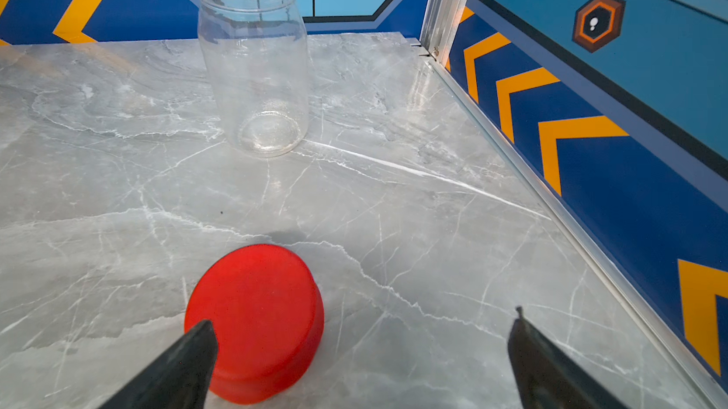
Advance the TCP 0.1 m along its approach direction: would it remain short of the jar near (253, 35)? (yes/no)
Yes.
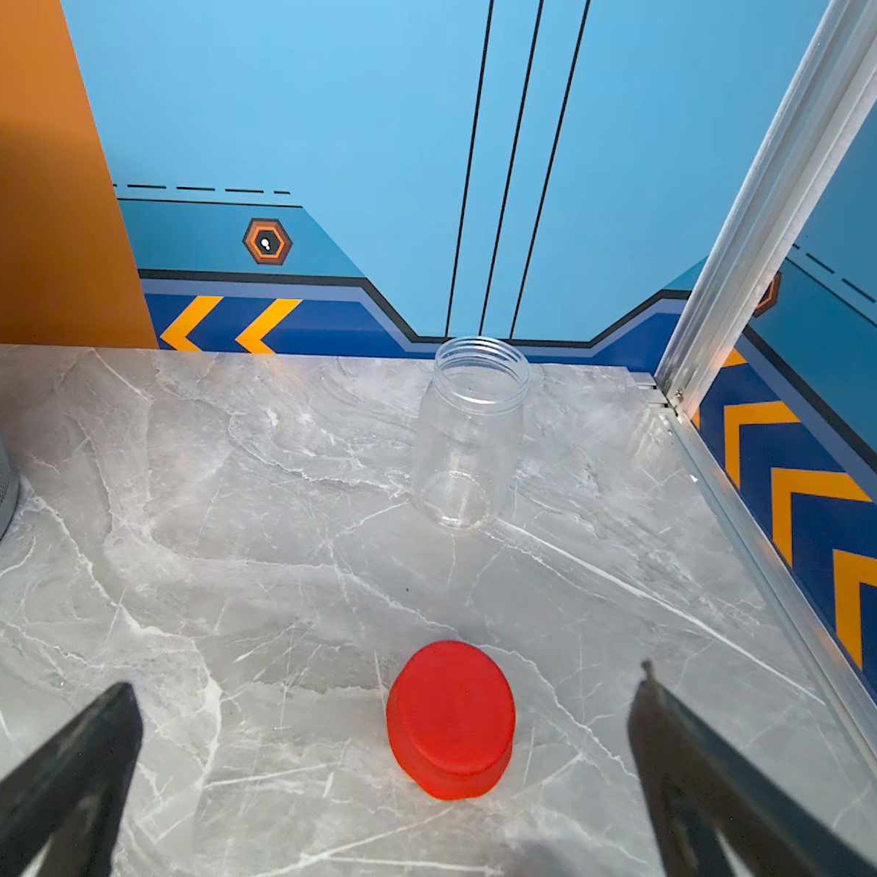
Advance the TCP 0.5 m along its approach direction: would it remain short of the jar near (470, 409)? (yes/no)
No.
